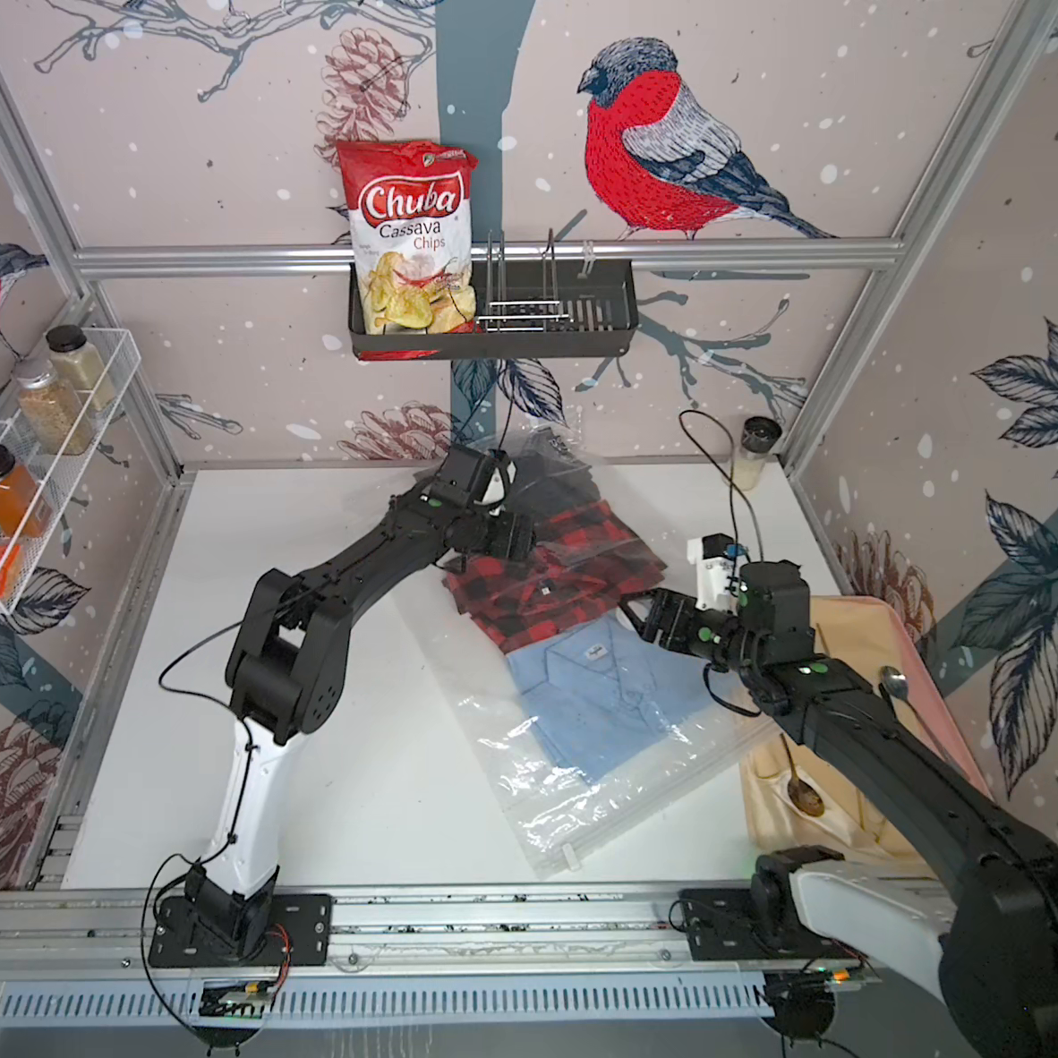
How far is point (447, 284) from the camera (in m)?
0.885
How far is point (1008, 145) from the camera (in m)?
0.805
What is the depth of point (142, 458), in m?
1.207
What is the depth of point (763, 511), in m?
1.167
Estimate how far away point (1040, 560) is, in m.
0.760
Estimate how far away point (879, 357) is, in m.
1.032
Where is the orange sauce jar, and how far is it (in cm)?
(2, 484), 67.2 cm
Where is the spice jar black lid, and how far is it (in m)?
(63, 338), 0.817 m
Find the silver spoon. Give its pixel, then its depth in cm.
(896, 681), 93.1 cm
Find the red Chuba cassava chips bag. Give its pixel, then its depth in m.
(409, 205), 0.831 m
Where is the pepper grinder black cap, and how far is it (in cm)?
(759, 435), 111.6 cm
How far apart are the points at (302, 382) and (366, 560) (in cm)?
61.7
